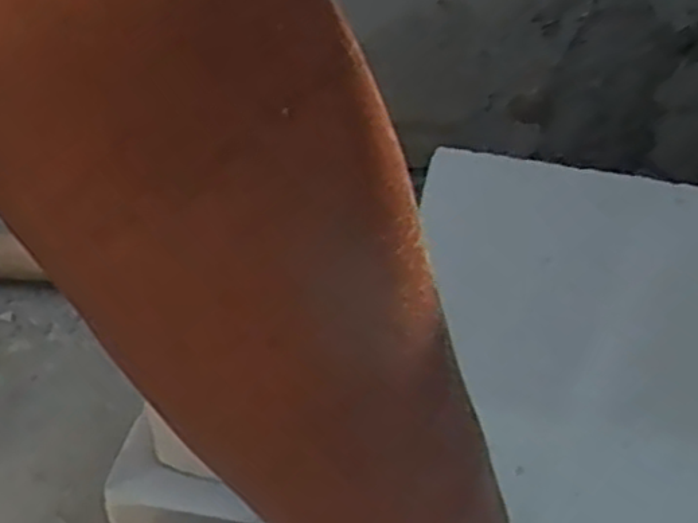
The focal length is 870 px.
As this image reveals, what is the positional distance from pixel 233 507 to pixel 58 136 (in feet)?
1.570

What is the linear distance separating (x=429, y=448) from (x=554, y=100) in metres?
1.168

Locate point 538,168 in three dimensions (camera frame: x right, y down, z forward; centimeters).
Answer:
(12.0, -5.9, 54.3)

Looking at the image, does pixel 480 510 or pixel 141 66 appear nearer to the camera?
pixel 141 66

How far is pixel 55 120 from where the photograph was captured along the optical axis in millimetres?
169

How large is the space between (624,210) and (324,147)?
38.0 cm

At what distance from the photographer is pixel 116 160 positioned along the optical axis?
17.6 cm

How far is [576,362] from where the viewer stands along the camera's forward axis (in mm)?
475

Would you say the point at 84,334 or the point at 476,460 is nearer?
the point at 476,460

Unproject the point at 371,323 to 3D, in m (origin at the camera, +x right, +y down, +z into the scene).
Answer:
(0.006, 0.015, 0.210)

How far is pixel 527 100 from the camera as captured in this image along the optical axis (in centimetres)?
134.3

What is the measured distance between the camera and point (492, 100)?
1.385 meters

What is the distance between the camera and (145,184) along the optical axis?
0.593 ft

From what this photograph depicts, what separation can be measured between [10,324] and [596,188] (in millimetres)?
863

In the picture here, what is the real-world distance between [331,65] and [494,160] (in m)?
0.387

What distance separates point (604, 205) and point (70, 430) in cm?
71.9

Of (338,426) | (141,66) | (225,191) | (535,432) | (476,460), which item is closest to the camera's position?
(141,66)

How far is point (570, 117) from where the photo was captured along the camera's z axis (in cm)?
132.9

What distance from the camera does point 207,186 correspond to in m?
0.184

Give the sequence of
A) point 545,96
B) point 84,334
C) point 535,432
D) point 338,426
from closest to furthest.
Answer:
point 338,426
point 535,432
point 84,334
point 545,96

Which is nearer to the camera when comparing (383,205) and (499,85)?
(383,205)

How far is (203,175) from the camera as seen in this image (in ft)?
0.600

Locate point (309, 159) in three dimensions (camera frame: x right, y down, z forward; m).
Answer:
(-0.008, -0.022, 0.188)
